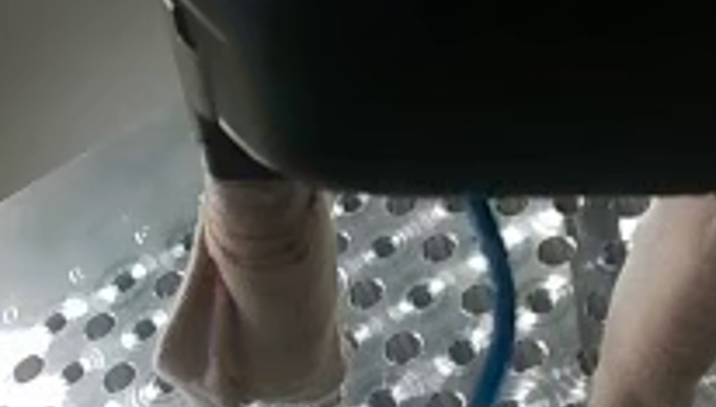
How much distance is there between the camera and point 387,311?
0.765 ft

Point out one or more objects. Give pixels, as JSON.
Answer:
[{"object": "cable", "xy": [488, 370]}]

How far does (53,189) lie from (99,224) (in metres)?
0.027

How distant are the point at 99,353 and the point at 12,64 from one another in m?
1.615

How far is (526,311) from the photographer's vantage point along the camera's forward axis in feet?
0.717

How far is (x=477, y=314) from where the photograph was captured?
0.223m

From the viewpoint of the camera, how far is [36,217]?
0.305m

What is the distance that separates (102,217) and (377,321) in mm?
99

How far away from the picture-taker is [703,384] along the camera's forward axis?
192 millimetres

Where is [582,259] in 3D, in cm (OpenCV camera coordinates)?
(4.8, 1.2, 22.3)

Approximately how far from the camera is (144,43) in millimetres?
1673

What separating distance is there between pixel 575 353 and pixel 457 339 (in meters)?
0.026

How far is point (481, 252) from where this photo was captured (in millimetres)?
233

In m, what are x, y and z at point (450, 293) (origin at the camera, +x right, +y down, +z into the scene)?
(0.020, 0.020, 0.230)

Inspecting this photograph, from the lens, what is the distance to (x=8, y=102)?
1.690 metres
